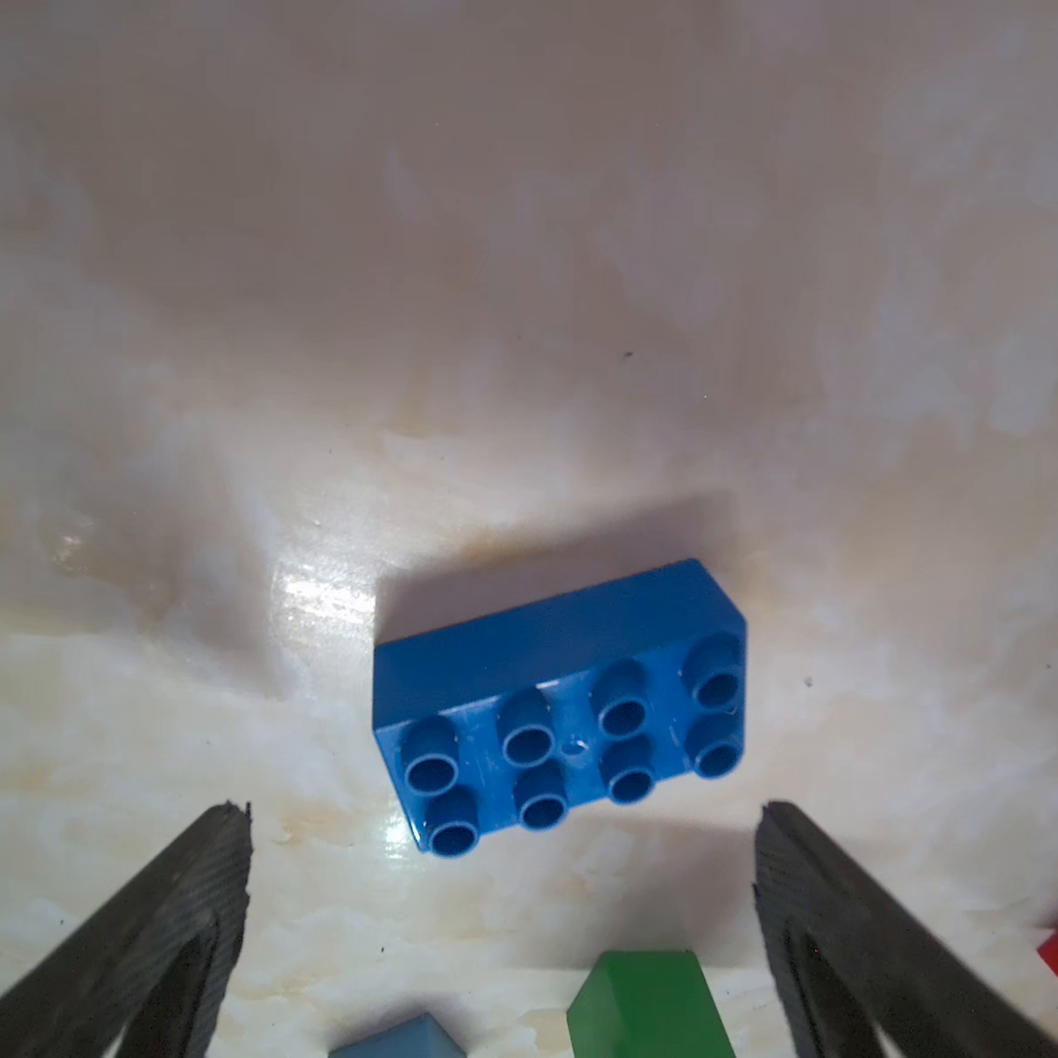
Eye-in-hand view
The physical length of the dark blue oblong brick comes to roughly 6cm.
